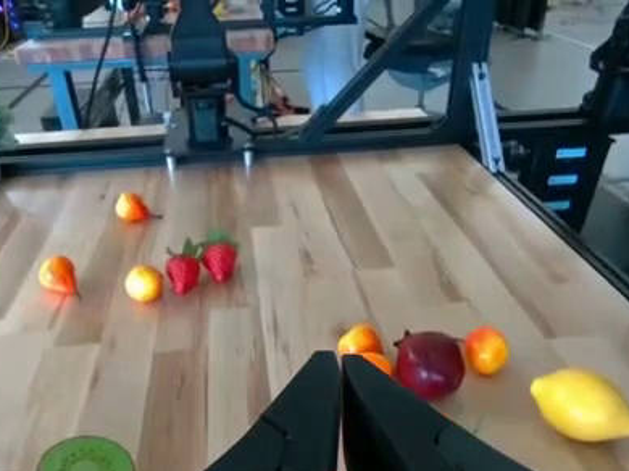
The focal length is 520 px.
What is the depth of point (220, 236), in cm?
51.1
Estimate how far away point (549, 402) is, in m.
0.325
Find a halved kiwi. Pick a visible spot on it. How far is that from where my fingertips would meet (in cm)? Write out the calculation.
Where the fingertips would meet: at (337, 385), depth ≈ 11.0 cm
Halved kiwi: at (86, 458), depth ≈ 29.1 cm
Ahead = object depth − fingertip depth = 29.1 − 11.0 = 18.1 cm
Right of the fingertips ≈ -12.4 cm
Down from the fingertips ≈ 7.3 cm
Total distance = √(ahead² + right² + down²) = √(18.1² + (-12.4)² + 7.3²) = 23.1 cm
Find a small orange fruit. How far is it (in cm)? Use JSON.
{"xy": [144, 281], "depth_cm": 45.7}
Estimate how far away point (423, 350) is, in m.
0.349
